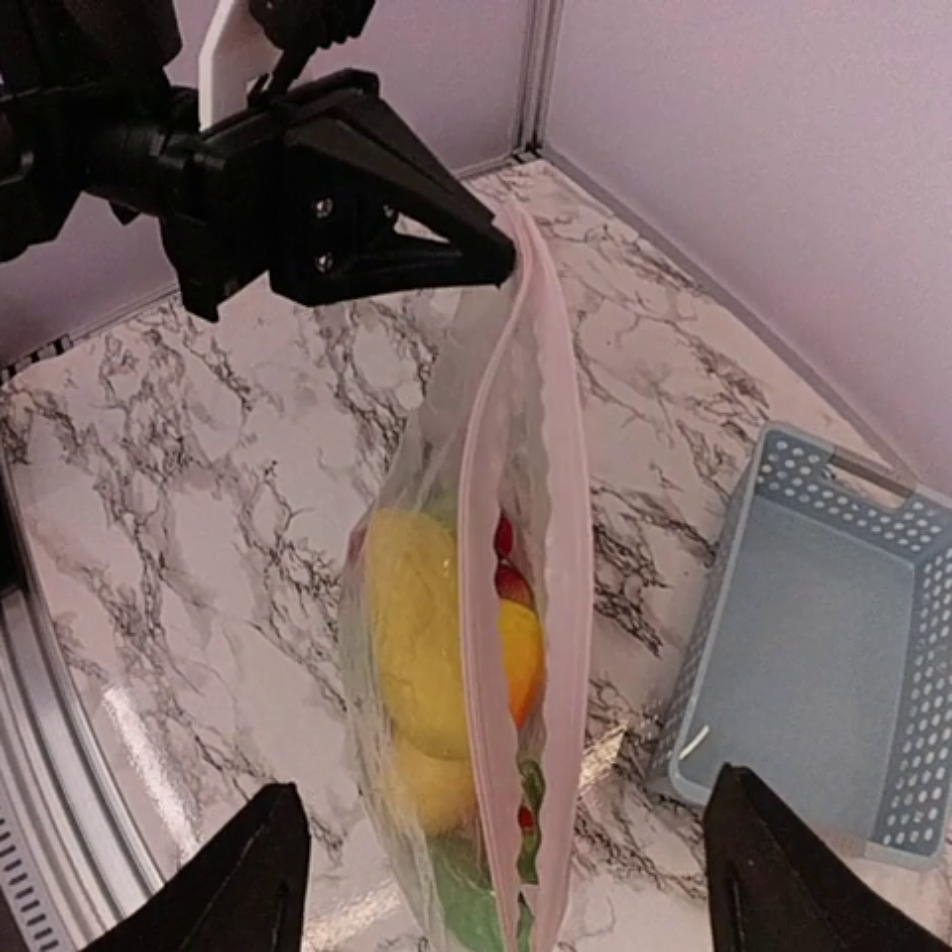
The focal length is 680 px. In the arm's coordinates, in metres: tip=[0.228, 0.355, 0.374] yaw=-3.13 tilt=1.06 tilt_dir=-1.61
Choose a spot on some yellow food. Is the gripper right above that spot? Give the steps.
Yellow food: at (409, 595)
Where the gripper would land: (446, 860)
Gap right in the picture ~ -0.022 m
Gap up in the picture ~ 0.095 m
Picture right, in the arm's axes = (cos(yaw), sin(yaw)) = (cos(-3.13), sin(-3.13)) = (-1.000, -0.012)
Picture up, in the arm's axes = (-sin(yaw), cos(yaw)) = (0.012, -1.000)
Move = gap right * picture right + gap up * picture up = -0.022 * (-1.000, -0.012) + 0.095 * (0.012, -1.000) = (0.023, -0.095) m
Goal = tip + move = (0.228, 0.355) + (0.023, -0.095) = (0.251, 0.260) m
Distance to move = sqrt(0.023**2 + (-0.095)**2) = 0.098 m
Lined up (within 0.02 m)? 0.098 >= 0.02, so no
